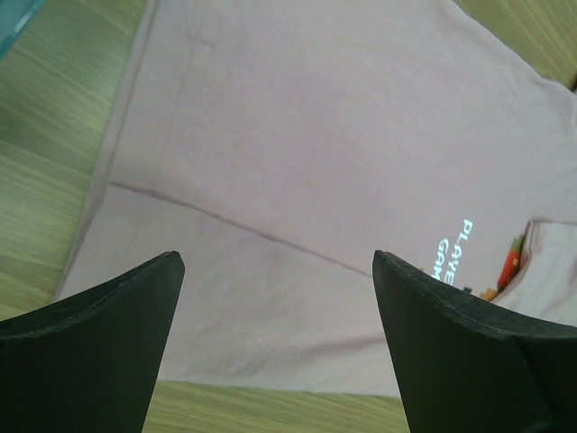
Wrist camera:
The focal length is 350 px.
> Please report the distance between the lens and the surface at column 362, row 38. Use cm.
26.3
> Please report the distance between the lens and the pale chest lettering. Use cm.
34.3
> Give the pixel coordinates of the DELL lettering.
DELL lettering not visible
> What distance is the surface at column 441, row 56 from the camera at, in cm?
29.4
